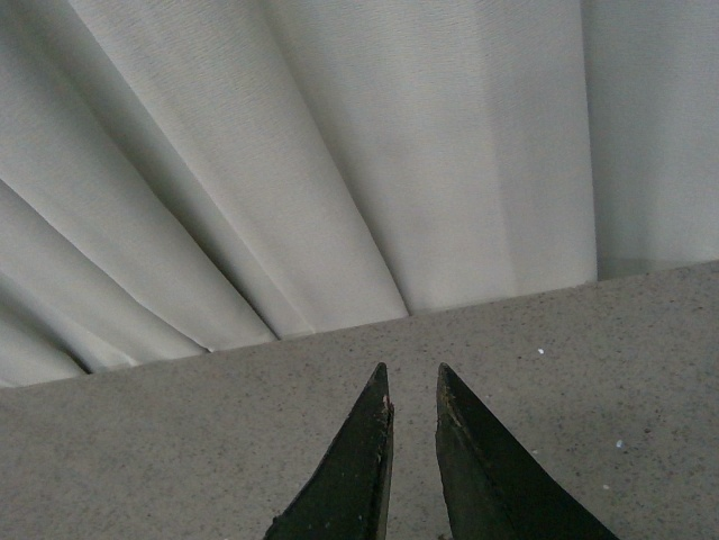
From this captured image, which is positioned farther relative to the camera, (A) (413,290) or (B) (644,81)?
(A) (413,290)

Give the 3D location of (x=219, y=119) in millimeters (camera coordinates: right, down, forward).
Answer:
(-84, -93, 267)

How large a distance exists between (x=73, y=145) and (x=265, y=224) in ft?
0.448

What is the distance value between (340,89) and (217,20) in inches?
3.40

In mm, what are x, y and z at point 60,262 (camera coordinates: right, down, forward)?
(-259, -11, 383)

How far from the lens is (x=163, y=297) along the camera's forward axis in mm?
397

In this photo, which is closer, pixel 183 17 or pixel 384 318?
pixel 183 17

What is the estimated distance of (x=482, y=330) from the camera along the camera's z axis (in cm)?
38.3

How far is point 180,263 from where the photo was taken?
0.377 metres

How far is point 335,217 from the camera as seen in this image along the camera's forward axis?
13.13 inches

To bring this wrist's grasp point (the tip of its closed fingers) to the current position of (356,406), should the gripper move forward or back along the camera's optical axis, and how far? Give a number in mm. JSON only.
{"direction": "back", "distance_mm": 17}

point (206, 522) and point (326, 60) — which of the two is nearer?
point (326, 60)

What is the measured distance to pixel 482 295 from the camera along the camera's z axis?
0.402 metres

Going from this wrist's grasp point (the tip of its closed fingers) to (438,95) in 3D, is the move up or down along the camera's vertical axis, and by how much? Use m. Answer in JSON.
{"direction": "up", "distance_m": 0.130}

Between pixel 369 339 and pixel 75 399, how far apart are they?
1.206ft

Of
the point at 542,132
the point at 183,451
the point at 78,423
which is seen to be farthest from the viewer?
the point at 78,423

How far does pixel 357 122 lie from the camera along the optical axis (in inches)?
12.06

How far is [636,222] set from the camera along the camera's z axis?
1.208 feet

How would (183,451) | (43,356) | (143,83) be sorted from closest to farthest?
(143,83) < (183,451) < (43,356)

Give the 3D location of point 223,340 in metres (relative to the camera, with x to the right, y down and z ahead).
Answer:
(-0.142, 0.067, 0.463)

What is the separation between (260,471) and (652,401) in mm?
300

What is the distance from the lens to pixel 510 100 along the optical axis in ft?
0.839

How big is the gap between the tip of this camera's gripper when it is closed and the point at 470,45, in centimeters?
20.3

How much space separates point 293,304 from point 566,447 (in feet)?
0.808

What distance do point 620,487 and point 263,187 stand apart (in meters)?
0.297

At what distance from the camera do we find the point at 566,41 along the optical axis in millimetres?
242

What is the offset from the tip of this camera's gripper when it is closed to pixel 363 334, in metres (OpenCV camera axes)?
(-0.005, 0.034, 0.327)
